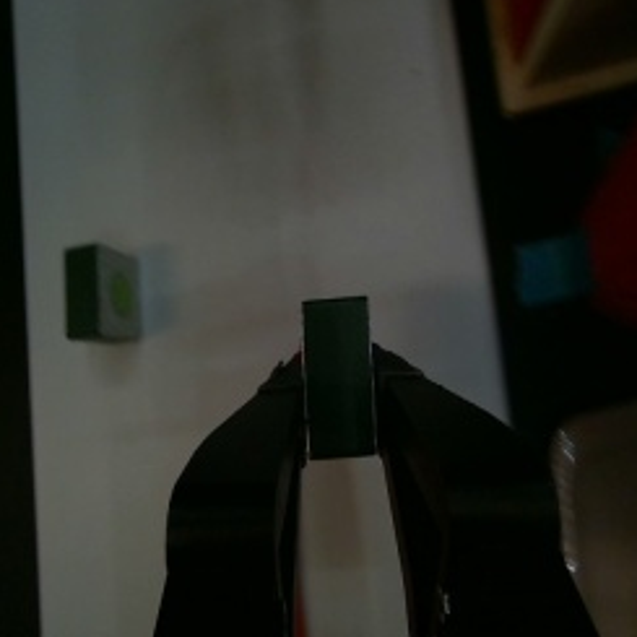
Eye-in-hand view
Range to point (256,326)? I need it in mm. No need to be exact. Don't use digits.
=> two hundred twenty-six millimetres
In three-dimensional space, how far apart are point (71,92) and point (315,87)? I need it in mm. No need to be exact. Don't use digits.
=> one hundred fifty-eight millimetres
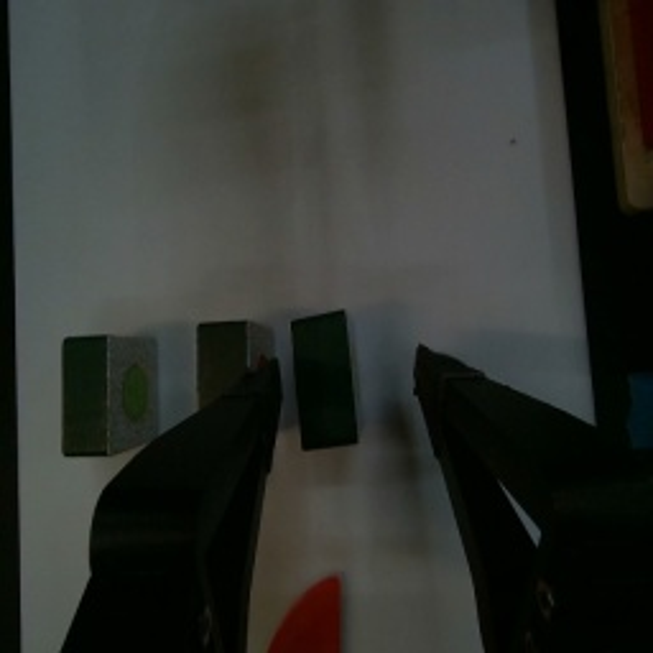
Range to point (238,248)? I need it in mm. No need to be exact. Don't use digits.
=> one hundred ninety-three millimetres
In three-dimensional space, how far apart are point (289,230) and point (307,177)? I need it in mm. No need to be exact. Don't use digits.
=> twenty-one millimetres
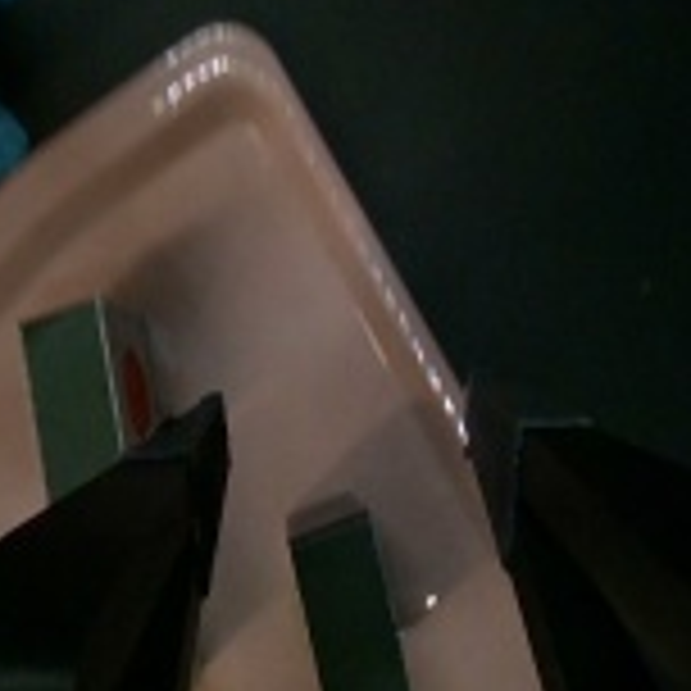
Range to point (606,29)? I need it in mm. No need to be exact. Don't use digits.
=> two hundred eleven millimetres
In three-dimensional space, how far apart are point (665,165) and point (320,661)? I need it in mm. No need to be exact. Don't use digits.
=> one hundred forty-four millimetres
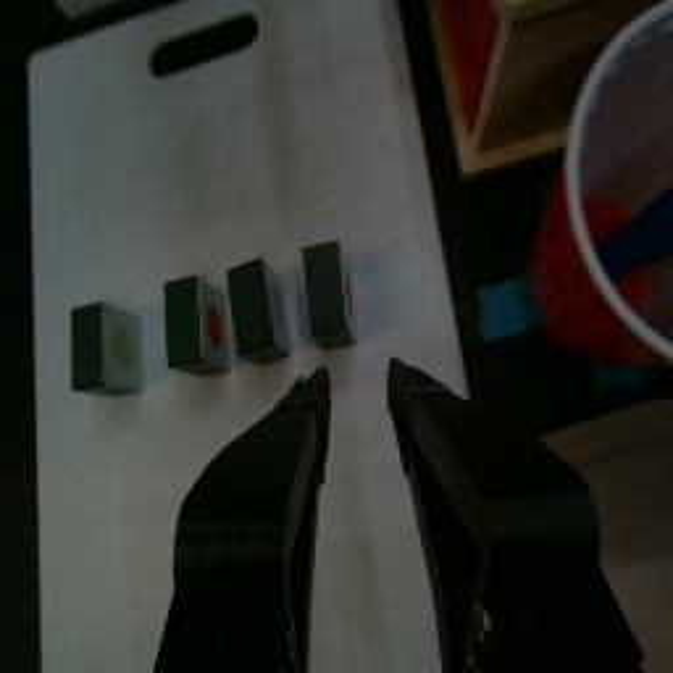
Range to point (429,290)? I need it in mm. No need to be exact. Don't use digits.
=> two hundred forty millimetres
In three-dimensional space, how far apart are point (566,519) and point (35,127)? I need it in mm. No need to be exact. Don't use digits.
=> three hundred sixty-nine millimetres
